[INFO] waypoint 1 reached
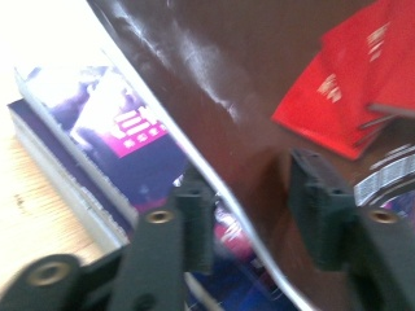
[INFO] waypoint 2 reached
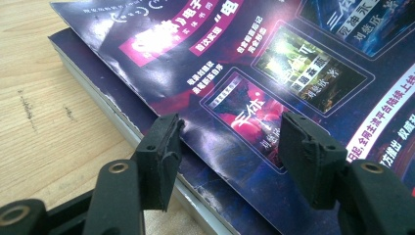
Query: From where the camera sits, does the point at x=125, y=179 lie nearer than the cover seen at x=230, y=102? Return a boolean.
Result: true
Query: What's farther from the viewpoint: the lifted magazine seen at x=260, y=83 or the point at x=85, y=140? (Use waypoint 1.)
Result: the point at x=85, y=140
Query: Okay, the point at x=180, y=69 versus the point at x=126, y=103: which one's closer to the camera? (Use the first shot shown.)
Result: the point at x=180, y=69
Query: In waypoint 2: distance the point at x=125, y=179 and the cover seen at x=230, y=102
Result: 8.4 cm
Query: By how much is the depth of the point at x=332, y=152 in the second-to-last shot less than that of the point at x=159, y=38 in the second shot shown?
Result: 2.2 cm
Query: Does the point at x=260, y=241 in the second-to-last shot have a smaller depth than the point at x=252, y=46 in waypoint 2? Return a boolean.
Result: true
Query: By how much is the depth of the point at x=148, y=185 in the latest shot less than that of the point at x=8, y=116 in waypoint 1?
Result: 12.6 cm
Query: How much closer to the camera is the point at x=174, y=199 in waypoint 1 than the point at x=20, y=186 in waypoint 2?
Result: 3.7 cm
